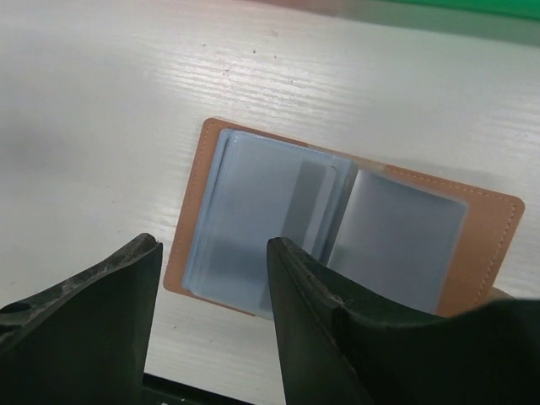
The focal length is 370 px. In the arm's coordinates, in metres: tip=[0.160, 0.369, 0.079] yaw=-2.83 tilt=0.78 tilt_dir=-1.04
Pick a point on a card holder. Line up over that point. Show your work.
Card holder: pixel (483, 240)
Spot straight below the gripper: (235, 222)
Offset right in the image: about 0.130 m
Offset up in the image: about -0.006 m
Image right, in the arm's axes = (cos(yaw), sin(yaw)) = (cos(-2.83), sin(-2.83)) = (-0.952, -0.307)
Image up, in the arm's axes = (-sin(yaw), cos(yaw)) = (0.307, -0.952)
Move = offset right * image right + offset up * image up = 0.130 * (-0.952, -0.307) + (-0.006) * (0.307, -0.952) = (-0.126, -0.034) m
Goal = tip + move = (0.160, 0.369) + (-0.126, -0.034) = (0.034, 0.335) m
Length of the move = sqrt((-0.126)^2 + (-0.034)^2) = 0.131 m
Already lined up (within 0.02 m)? 0.131 >= 0.02, so no
